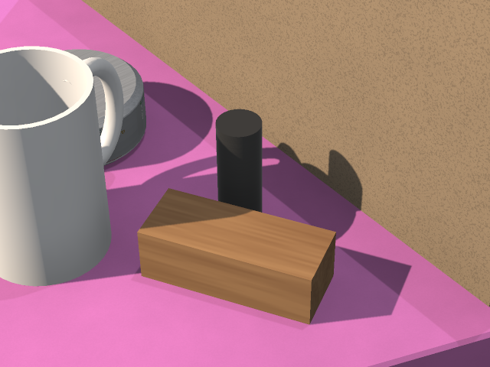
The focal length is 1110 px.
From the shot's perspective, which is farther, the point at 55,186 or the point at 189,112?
the point at 189,112

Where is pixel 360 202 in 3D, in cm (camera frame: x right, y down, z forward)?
(6.4, 1.0, 61.6)

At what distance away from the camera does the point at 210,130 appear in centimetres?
67.7

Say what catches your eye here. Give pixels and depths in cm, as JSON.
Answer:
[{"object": "block", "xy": [237, 254], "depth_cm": 54.8}]

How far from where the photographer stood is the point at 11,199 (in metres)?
0.538

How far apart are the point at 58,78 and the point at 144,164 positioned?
100mm

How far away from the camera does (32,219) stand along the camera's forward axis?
0.546m

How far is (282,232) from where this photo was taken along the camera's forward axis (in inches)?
22.03

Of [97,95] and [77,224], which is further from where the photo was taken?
[97,95]

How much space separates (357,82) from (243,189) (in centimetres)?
8.3

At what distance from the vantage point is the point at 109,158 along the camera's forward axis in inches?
25.40

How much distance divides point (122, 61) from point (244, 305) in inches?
7.47

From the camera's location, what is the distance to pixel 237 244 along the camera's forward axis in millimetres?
553

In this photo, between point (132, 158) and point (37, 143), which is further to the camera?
point (132, 158)

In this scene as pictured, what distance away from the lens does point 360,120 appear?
58.4 centimetres

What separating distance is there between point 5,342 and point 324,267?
0.162 metres

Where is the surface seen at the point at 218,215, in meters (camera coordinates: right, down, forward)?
(-0.014, 0.016, 0.570)

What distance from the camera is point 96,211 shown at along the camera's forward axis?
56.9 cm
